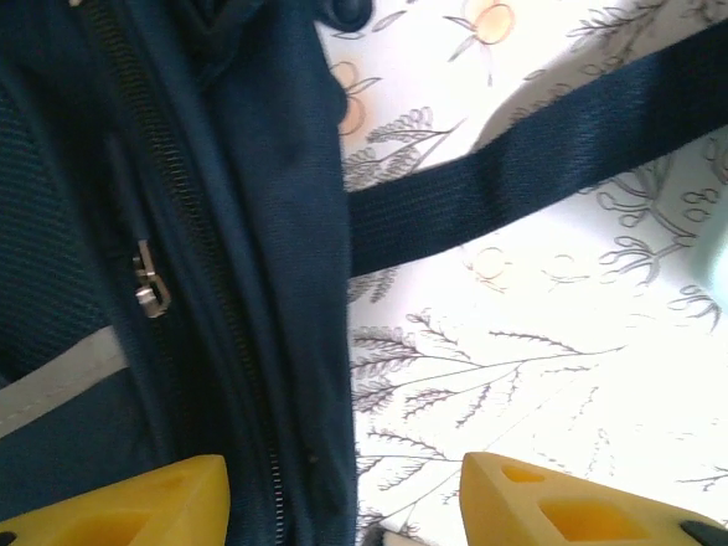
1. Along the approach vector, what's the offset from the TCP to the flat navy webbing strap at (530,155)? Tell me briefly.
2.7 inches more.
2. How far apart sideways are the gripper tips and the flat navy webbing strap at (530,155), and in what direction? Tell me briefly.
2.0 inches to the right, roughly.
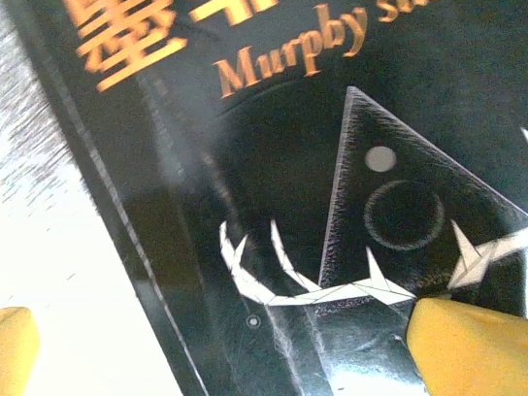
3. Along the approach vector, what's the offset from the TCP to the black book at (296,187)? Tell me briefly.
0.8 inches more.
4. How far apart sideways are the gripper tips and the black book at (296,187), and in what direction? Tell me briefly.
0.8 inches to the right, roughly.
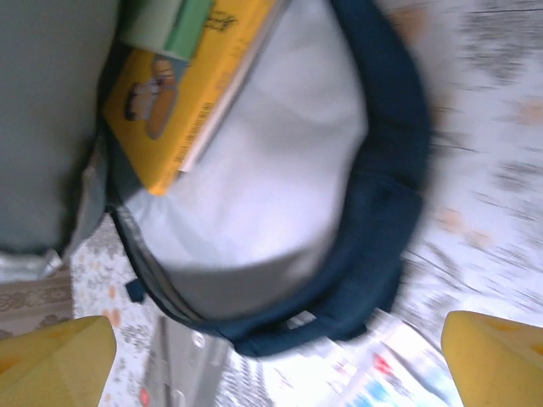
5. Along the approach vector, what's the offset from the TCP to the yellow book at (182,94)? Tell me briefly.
8.7 inches more.
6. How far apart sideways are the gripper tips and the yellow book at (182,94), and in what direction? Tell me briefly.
3.0 inches to the left, roughly.
